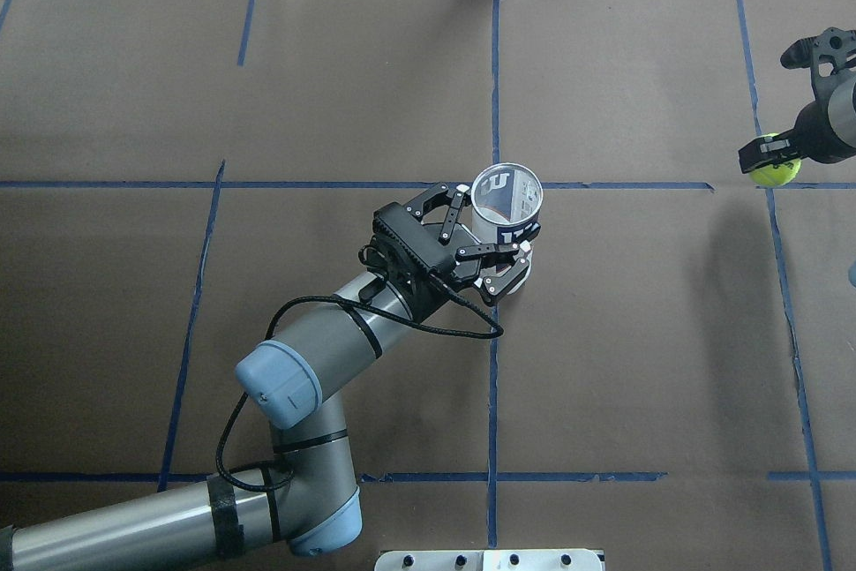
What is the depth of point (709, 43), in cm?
98.9
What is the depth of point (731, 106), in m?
0.945
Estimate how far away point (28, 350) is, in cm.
80.0
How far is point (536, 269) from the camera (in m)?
0.850
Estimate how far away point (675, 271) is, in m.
0.855
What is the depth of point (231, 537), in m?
0.568
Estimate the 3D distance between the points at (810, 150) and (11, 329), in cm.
102.4
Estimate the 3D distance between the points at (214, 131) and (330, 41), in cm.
22.8
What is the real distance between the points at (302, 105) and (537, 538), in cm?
69.8
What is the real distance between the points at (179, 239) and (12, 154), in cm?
29.5
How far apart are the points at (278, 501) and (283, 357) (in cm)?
16.1
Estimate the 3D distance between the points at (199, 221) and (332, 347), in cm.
44.7
